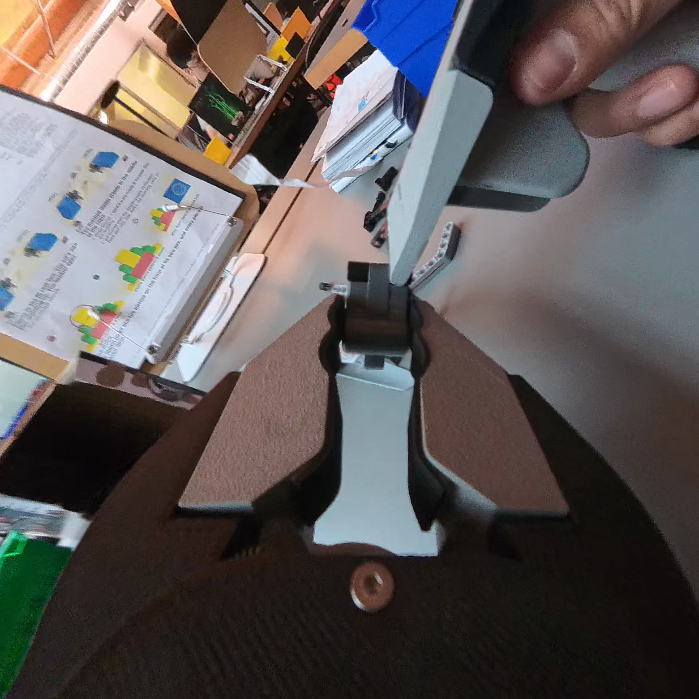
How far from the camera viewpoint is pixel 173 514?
2.62 inches

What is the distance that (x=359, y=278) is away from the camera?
0.14 m

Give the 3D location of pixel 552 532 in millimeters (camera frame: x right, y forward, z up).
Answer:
(34, 59, -30)

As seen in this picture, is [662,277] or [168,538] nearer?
[168,538]

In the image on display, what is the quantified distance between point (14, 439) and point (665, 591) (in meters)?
0.38

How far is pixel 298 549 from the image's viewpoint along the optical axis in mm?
59

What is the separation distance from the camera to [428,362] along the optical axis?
0.10 metres

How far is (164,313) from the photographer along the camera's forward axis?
470 millimetres

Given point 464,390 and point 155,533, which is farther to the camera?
point 464,390

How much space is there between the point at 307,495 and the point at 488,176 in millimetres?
108

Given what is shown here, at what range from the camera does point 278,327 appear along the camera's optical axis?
0.41m

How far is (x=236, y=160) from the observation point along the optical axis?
5.631 ft

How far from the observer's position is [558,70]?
0.317 ft

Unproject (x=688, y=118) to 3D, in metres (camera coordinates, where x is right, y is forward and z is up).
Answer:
(0.121, 0.115, 0.082)

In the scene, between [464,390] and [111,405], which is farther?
[111,405]

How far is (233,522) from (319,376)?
0.129ft

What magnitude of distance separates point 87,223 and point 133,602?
55.5 centimetres
